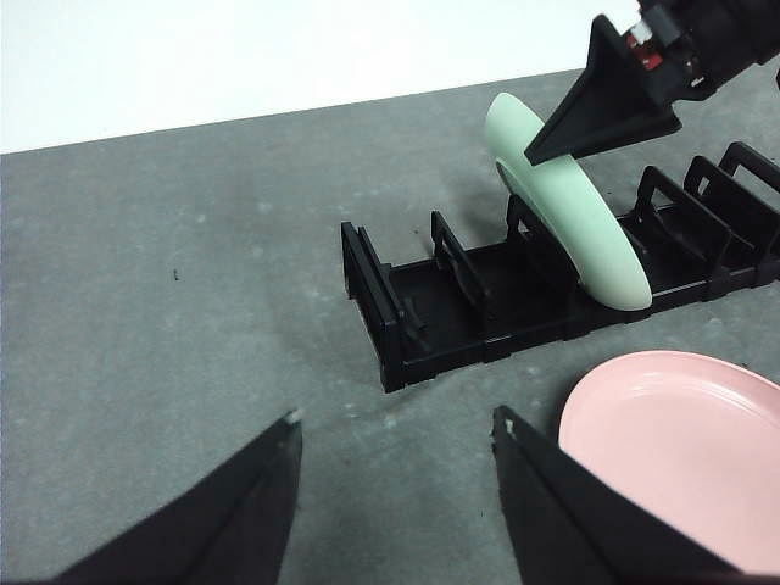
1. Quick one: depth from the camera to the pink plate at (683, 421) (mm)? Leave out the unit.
401
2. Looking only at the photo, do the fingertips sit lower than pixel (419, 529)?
no
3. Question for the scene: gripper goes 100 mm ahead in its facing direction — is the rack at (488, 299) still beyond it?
yes
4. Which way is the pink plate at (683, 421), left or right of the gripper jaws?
right
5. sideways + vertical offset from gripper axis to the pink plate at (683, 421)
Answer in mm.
right 204 and down 156
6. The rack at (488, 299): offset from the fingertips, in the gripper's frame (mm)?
right 65, down 77 and forward 278
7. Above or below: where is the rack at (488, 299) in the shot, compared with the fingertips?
above
